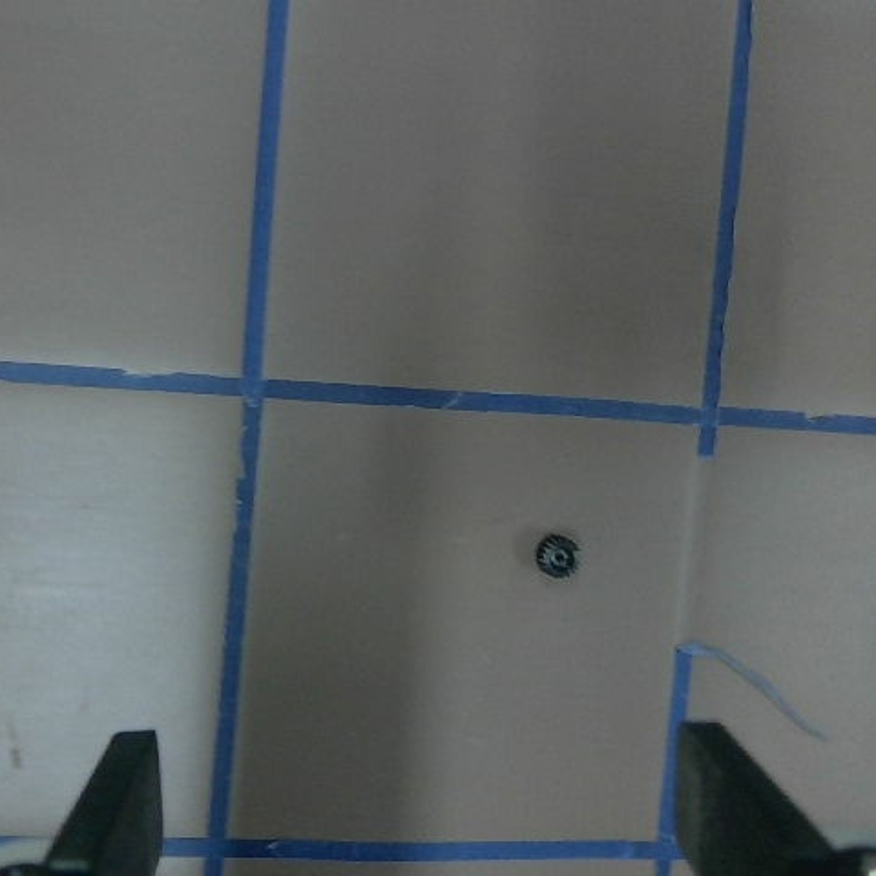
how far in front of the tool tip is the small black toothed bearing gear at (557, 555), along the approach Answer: 28.1 cm
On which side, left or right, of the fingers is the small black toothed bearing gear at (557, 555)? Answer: right
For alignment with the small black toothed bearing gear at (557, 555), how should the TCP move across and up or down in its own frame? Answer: right: 9.6 cm / down: 3.4 cm
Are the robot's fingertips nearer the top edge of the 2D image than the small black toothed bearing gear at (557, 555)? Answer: no
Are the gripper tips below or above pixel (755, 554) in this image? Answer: below
